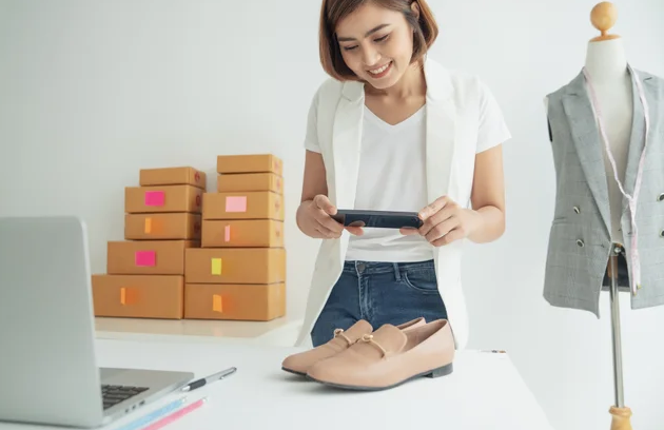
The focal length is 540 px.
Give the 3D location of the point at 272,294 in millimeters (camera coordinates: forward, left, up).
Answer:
(2078, 226, -301)

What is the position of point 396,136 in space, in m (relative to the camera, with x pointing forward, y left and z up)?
(1.18, -0.14, 0.17)

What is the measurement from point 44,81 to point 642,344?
2966 mm

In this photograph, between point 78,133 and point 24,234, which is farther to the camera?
point 78,133

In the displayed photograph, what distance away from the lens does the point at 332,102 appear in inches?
48.6

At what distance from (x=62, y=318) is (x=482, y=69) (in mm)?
2025

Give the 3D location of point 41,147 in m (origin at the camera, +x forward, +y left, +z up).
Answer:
(2.78, 1.48, 0.35)

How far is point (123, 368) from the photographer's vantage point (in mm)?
749

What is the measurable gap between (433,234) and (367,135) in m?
0.33

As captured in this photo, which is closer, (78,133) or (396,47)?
(396,47)

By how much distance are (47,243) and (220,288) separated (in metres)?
1.64

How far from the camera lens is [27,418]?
0.52 m

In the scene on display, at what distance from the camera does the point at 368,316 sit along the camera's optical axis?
108 cm

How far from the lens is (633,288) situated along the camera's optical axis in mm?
1437

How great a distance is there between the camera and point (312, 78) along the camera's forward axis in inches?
93.1

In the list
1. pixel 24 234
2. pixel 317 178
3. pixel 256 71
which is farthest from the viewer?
pixel 256 71

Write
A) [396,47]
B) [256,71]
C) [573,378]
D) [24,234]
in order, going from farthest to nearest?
[256,71], [573,378], [396,47], [24,234]

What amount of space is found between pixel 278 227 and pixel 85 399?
5.63 ft

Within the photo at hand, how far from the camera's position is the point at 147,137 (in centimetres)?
258

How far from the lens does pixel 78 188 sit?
2.69 m

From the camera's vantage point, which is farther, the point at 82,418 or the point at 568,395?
the point at 568,395

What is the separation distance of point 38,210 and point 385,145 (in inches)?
89.1

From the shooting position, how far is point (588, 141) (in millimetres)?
1514
